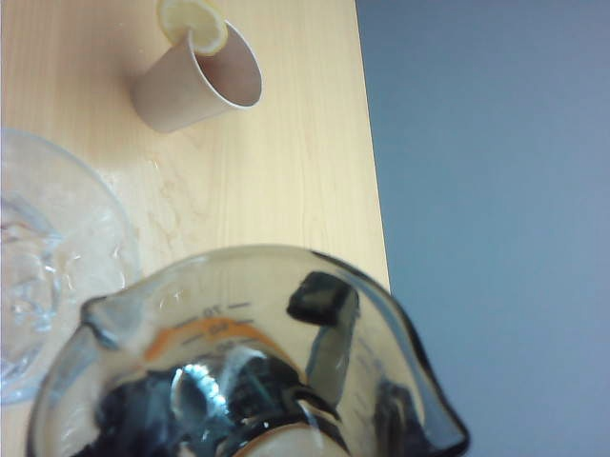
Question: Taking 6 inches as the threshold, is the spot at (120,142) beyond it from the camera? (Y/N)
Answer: Y

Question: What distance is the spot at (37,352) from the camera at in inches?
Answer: About 10.9 inches

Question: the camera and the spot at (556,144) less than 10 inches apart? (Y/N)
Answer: N

